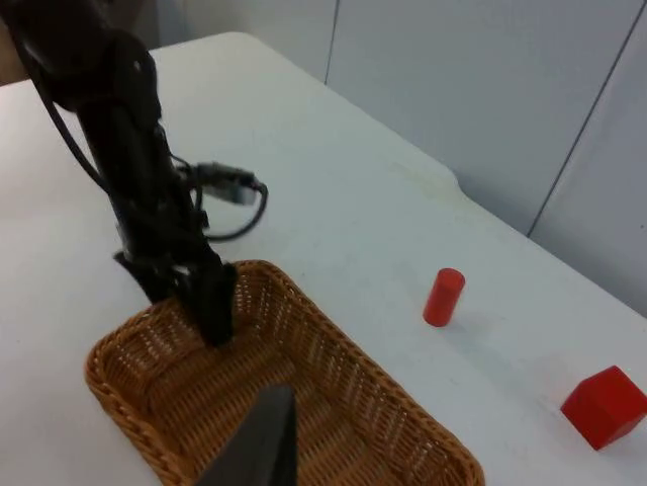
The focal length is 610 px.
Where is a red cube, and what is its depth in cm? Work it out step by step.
Location: (605, 407)
Edges: (580, 431), (631, 381)
Apparent size = sqrt((631 - 580)^2 + (431 - 381)^2) = 71 px
True size ≈ 6.6 cm
Depth = focal length * true size / apparent size = 610 * 6.6 / 71 = 56.7 cm
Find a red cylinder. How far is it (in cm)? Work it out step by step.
Location: (450, 280)
Edges: (430, 292), (456, 302)
Apparent size = sqrt((456 - 430)^2 + (302 - 292)^2) = 28 px
True size ≈ 2.7 cm
Depth = focal length * true size / apparent size = 610 * 2.7 / 28 = 58.8 cm
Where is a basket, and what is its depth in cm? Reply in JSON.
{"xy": [178, 395], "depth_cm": 54.0}
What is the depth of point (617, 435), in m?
0.57
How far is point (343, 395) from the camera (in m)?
0.55
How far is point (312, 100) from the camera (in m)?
0.97
